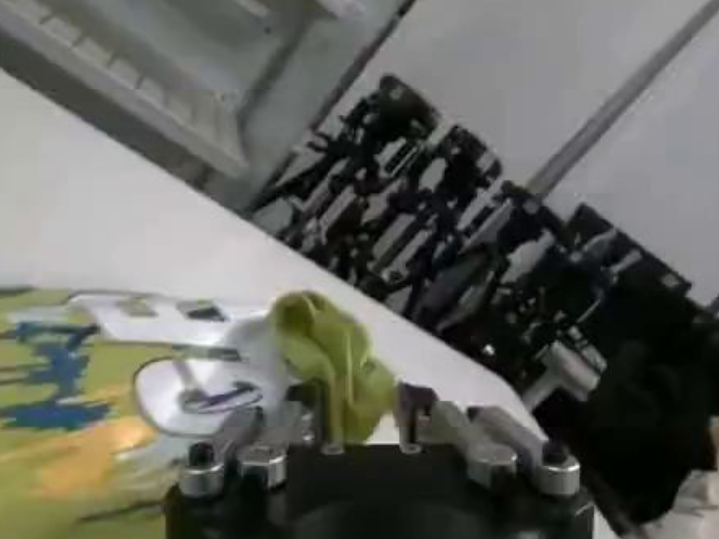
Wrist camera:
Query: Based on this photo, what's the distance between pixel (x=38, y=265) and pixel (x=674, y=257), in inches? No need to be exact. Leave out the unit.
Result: 103
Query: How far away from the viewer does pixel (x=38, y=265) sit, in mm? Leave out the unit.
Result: 304
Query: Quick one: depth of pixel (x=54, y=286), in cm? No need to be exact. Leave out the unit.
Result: 30
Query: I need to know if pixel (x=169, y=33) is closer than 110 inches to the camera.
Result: Yep
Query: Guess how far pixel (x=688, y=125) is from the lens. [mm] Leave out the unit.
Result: 2064
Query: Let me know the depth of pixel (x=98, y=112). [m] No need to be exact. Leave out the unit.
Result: 1.20
